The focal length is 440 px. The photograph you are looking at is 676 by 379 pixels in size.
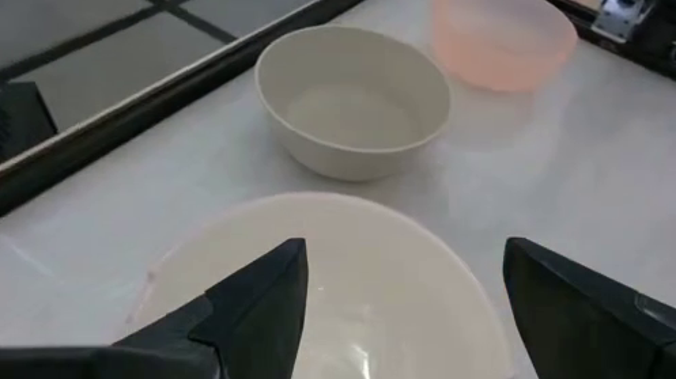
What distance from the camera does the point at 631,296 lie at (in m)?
0.07

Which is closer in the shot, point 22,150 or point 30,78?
point 22,150

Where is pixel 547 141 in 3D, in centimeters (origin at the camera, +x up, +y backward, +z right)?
(5.1, -45.9, 22.6)

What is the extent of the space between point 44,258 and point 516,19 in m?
0.57

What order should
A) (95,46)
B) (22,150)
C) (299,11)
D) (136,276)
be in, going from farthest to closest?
(95,46) → (22,150) → (299,11) → (136,276)

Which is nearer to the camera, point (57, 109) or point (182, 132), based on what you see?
point (182, 132)

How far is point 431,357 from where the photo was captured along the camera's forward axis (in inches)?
9.68

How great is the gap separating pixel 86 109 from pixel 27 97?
0.70 metres

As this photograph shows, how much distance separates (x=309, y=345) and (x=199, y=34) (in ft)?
5.46

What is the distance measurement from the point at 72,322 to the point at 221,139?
18.3cm

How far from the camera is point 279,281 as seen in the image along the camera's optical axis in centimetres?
8.3

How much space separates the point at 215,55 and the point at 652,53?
1.900 ft

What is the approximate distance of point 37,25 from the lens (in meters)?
1.61

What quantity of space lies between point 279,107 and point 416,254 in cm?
22.3

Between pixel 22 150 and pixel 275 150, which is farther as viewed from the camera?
pixel 22 150

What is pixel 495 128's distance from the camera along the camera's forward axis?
0.46 meters

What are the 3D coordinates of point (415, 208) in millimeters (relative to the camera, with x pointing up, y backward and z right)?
(-16, -378, 67)

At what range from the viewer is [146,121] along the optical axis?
0.40 meters

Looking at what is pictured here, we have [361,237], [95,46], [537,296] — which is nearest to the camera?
[537,296]

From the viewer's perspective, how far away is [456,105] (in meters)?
0.48

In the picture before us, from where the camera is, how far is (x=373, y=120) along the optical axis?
44.4cm

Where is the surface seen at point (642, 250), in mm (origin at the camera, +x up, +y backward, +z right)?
(-56, -381, 277)

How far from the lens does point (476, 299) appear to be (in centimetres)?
22.9
